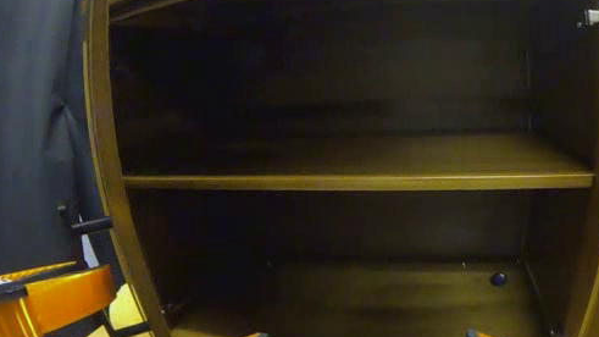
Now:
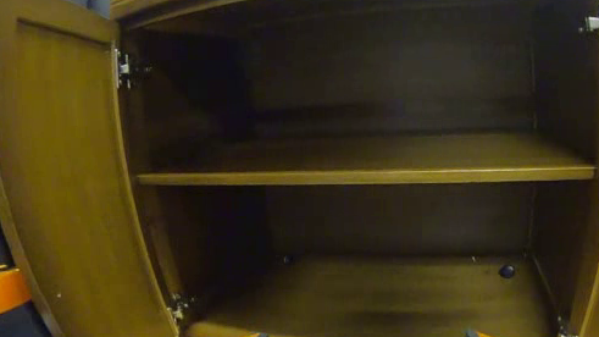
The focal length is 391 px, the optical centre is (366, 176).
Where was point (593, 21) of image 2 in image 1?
[593, 14]
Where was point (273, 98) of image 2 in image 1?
[258, 97]
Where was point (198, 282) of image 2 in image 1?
[176, 289]
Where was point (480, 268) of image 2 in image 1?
[470, 275]
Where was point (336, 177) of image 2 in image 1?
[314, 181]
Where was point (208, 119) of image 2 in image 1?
[189, 118]
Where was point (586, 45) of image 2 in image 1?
[585, 41]
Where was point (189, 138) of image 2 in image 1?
[169, 138]
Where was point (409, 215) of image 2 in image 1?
[397, 220]
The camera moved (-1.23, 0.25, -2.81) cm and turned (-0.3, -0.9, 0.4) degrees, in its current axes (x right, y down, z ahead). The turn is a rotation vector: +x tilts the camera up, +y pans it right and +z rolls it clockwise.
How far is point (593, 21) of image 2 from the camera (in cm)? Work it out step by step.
In image 1: (593, 14)
Lens distortion: too large to triangulate
Estimated depth ≈ 28.9 cm
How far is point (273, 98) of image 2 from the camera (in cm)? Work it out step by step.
In image 1: (258, 97)
Lens distortion: too large to triangulate
Estimated depth ≈ 73.6 cm
